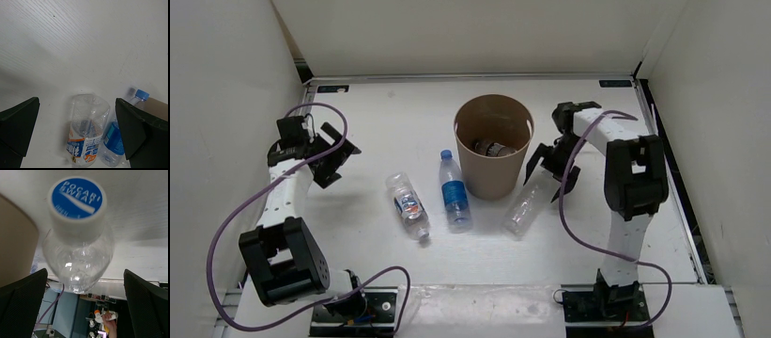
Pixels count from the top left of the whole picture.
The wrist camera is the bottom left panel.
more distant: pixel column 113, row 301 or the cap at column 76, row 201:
pixel column 113, row 301
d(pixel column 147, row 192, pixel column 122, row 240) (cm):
7.7
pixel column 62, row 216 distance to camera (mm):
64
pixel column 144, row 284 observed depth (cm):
9.5
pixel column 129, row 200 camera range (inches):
4.1
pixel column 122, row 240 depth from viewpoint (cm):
16.6
